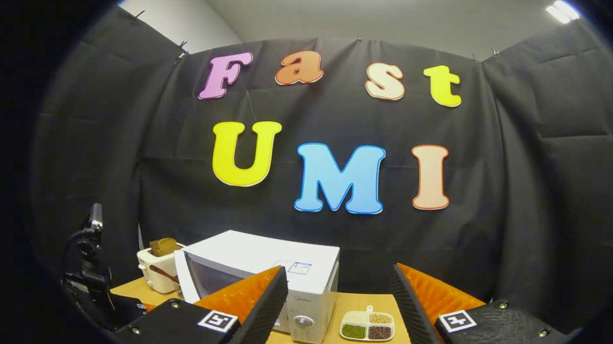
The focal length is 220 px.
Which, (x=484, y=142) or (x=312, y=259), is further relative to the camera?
(x=484, y=142)

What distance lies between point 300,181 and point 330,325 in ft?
1.945

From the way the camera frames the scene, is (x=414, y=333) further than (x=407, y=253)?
No

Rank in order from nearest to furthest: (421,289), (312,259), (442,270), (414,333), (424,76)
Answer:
(414,333), (421,289), (312,259), (442,270), (424,76)

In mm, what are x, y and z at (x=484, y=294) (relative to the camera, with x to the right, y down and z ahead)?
(751, 615, 505)

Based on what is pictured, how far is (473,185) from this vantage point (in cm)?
64.3

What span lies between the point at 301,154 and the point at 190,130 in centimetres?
58.5

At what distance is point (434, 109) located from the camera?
74.2 centimetres

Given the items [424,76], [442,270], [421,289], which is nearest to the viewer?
[421,289]

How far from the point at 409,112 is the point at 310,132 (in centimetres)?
42.2

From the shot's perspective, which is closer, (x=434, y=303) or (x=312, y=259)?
(x=434, y=303)

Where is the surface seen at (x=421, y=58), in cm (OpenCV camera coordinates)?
(54.3, -67.0, 79.8)

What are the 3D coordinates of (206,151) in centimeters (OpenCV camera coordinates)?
(-46.6, -10.9, 88.9)

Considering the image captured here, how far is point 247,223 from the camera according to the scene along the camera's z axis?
826mm

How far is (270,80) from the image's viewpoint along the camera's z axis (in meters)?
0.900

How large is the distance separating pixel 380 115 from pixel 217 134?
71.9cm

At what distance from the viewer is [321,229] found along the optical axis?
2.540 feet

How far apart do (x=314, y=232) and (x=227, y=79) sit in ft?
3.023

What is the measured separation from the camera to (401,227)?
2.312 feet

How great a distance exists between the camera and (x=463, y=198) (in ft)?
2.155

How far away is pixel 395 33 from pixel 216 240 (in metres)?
2.347

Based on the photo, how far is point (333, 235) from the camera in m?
0.761

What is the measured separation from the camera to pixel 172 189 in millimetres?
875
